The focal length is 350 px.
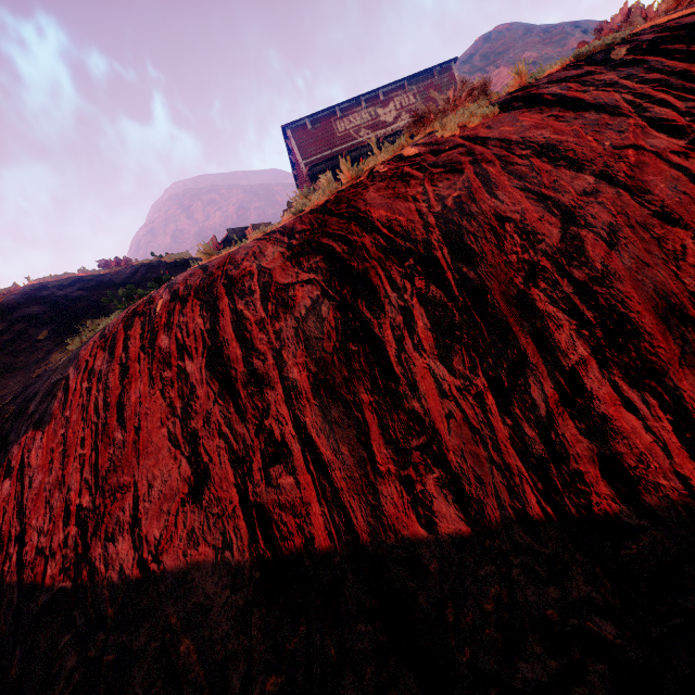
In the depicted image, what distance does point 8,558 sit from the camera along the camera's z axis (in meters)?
4.04

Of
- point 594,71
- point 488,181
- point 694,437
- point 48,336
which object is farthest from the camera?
point 48,336

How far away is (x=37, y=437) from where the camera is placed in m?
4.55

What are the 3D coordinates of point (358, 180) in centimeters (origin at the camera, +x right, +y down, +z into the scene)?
(15, -224, 466)

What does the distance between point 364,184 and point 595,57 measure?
330 cm

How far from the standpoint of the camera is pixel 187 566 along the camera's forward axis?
291 cm

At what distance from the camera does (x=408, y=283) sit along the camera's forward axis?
3.06m

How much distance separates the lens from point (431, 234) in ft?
10.2

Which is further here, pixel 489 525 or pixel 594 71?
pixel 594 71

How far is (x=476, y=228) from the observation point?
303 cm

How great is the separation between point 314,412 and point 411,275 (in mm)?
1458

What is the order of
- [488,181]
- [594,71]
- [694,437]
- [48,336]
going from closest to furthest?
[694,437], [488,181], [594,71], [48,336]

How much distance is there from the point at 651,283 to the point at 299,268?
2.86 metres

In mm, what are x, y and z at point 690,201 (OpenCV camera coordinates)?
(2586, -1102, 2623)

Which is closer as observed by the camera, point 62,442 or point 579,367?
point 579,367

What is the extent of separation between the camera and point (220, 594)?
2750 mm

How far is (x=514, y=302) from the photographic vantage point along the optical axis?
2.80 m

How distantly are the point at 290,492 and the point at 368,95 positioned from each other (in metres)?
22.5

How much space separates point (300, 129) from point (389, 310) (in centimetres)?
2027

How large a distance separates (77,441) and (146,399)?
1182mm

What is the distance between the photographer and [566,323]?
8.70ft

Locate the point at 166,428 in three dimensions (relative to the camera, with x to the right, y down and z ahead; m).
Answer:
(-1.80, 0.81, 3.46)

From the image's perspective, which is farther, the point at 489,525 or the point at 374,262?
the point at 374,262
